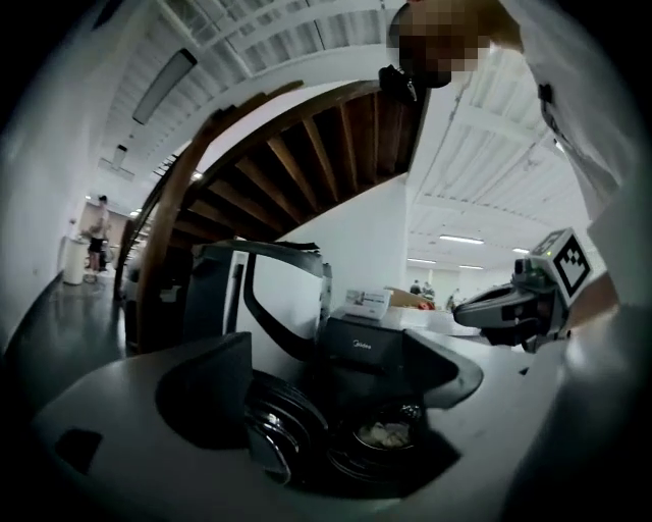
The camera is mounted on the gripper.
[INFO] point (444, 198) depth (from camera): 2.16 m
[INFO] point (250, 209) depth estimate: 1.36 m
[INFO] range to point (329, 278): 1.50 m
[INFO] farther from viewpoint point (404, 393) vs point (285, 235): Point (285, 235)
